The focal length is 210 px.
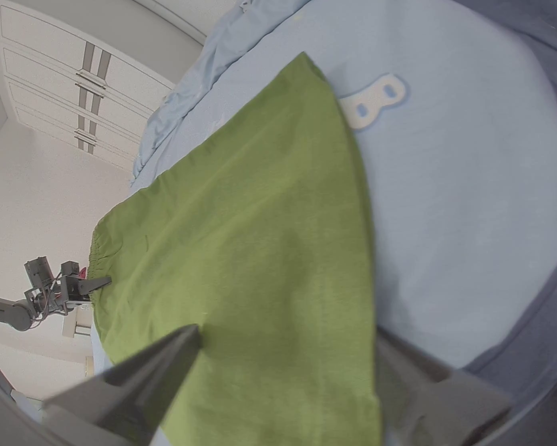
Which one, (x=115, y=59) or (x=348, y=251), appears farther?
(x=115, y=59)

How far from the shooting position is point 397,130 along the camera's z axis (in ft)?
0.297

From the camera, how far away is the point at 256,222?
0.376ft

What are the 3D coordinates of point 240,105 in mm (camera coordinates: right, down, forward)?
(-49, -151, 244)

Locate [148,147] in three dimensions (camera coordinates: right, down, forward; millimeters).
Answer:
(-554, -324, 761)

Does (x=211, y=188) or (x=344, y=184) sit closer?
(x=344, y=184)

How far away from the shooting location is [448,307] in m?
0.056

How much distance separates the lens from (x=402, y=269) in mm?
72

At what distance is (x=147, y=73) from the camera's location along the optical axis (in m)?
0.911

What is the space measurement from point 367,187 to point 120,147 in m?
2.273

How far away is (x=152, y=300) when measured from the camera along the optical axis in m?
0.155

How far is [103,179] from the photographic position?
1930mm

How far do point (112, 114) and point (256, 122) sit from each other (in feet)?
5.868

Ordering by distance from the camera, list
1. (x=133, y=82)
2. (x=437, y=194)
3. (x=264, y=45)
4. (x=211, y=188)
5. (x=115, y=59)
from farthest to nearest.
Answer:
(x=133, y=82) → (x=115, y=59) → (x=264, y=45) → (x=211, y=188) → (x=437, y=194)

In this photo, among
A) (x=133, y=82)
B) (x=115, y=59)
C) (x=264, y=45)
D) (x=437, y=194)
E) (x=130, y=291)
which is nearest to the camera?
(x=437, y=194)

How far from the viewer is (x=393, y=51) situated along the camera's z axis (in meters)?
0.103

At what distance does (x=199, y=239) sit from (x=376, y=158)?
128mm

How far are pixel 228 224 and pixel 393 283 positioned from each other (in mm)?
99

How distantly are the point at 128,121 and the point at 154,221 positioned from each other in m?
1.614

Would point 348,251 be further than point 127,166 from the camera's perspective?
No

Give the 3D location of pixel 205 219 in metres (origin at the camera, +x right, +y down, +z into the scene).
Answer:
(-0.055, -0.002, 0.151)

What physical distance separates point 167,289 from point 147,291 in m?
0.045

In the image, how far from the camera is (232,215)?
0.137m
